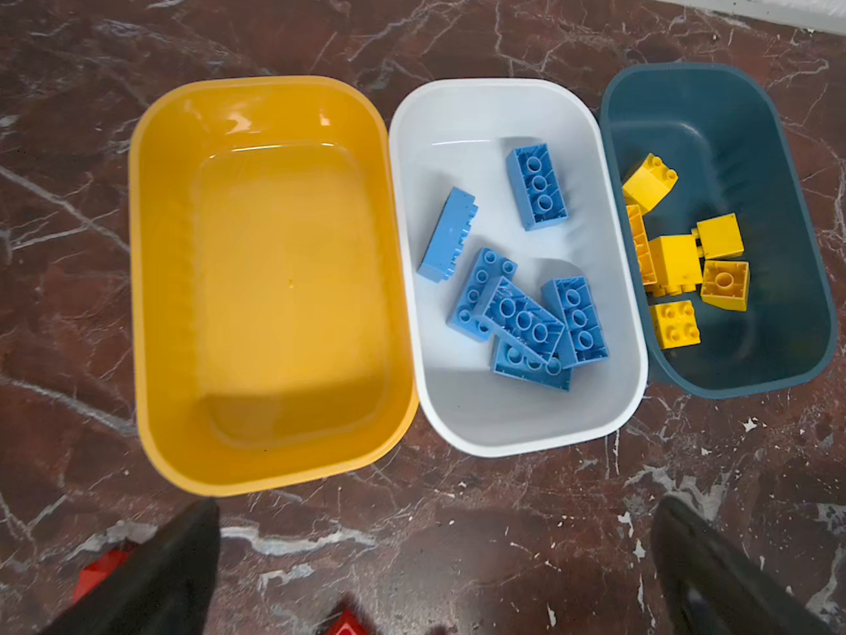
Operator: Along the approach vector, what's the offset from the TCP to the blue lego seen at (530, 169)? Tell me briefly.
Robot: Still 12.1 in.
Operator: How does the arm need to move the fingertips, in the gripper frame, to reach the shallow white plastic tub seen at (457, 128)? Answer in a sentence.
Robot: Move 0.9 in right, 1.1 in up and 12.2 in forward.
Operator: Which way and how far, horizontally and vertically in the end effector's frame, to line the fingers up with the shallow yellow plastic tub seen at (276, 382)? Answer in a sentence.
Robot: To center the shallow yellow plastic tub seen at (276, 382) on the tool axis, the gripper moves 4.4 in left and 4.7 in down.
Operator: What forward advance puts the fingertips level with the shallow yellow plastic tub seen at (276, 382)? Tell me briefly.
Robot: 7.6 in along the approach axis.
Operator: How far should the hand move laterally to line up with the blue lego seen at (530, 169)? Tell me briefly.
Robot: Just about 3.4 in right.
